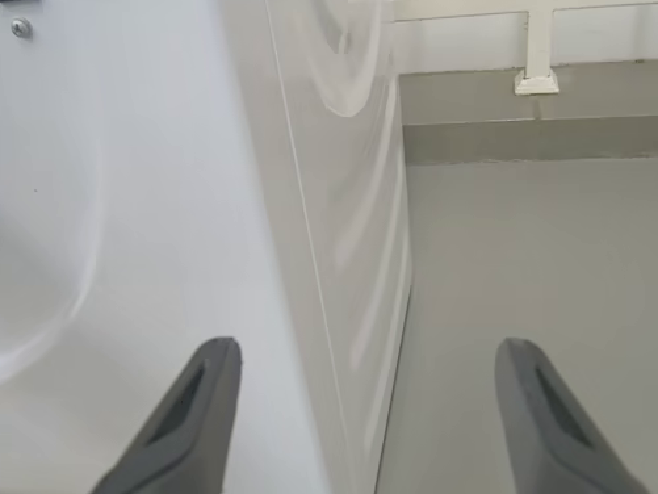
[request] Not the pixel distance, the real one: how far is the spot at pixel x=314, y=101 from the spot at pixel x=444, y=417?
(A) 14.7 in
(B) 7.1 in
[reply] (A)
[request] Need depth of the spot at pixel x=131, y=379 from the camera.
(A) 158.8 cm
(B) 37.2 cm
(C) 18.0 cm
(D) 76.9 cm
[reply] (B)
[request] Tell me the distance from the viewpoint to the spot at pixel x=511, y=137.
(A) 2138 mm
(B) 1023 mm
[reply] (B)
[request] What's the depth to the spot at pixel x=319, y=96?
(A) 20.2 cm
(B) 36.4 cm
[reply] (B)
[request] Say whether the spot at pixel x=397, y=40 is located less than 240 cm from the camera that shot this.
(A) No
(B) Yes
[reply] (B)
